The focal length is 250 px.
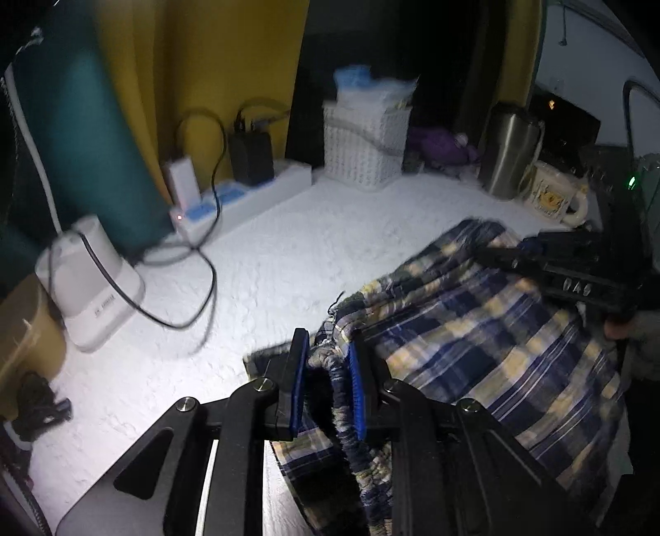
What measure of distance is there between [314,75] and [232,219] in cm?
21.5

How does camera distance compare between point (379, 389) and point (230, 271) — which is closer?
point (379, 389)

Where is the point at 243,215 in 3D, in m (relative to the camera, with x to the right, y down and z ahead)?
(-0.097, -0.066, 0.275)

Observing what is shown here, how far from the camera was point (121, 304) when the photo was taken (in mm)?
176

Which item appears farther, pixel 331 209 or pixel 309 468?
pixel 331 209

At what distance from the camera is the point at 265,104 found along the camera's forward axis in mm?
254

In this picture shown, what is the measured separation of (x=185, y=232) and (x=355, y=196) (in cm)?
21.4

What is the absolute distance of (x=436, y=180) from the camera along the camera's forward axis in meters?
0.373

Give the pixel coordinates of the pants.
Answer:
(474, 338)

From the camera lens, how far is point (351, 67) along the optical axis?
235 millimetres

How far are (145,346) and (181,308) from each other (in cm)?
4.8

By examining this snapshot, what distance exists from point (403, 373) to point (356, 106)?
0.289 metres

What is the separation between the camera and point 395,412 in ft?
0.225

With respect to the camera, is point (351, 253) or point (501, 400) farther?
point (351, 253)

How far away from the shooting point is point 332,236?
264mm

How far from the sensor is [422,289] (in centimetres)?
15.9

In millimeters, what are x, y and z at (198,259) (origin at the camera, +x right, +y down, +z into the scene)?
(-131, -14, 234)

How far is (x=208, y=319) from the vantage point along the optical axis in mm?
186

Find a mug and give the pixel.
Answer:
(552, 197)
